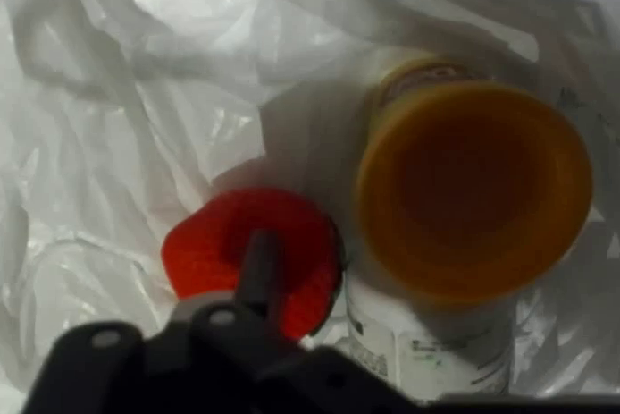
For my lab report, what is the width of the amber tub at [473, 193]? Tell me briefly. Looks like 5.0 cm.
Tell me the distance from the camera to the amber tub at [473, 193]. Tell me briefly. The depth is 14.1 cm.
